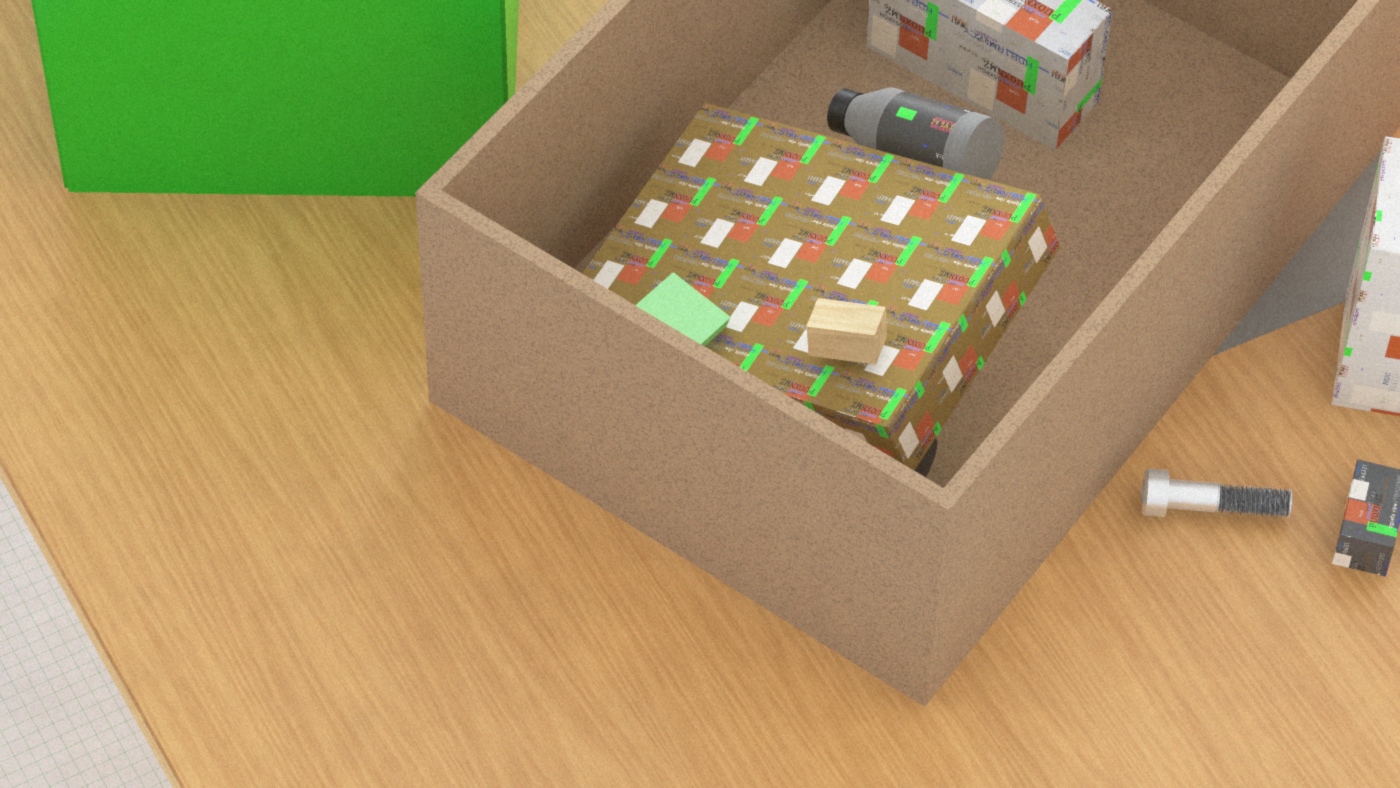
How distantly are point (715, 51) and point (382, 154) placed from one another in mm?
239

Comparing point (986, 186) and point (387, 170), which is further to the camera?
point (387, 170)

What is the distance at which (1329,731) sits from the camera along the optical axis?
2.482 meters

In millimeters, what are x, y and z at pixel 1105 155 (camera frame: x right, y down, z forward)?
(284, -167, 2754)

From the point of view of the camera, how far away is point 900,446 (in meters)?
2.441

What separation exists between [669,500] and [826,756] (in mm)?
193

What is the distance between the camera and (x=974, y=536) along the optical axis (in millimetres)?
2385

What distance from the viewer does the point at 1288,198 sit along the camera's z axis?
2.614 metres

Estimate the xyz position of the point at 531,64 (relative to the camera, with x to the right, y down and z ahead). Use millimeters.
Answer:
(-120, -235, 2798)

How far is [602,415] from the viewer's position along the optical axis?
248.9cm

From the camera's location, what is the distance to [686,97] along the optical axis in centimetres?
270.0

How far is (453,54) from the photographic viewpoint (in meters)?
2.604

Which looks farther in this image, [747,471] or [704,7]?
[704,7]

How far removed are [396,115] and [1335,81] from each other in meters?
0.627

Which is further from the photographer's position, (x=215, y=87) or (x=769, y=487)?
(x=215, y=87)

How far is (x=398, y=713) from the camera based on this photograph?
2477mm

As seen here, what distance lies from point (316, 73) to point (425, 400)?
230 millimetres

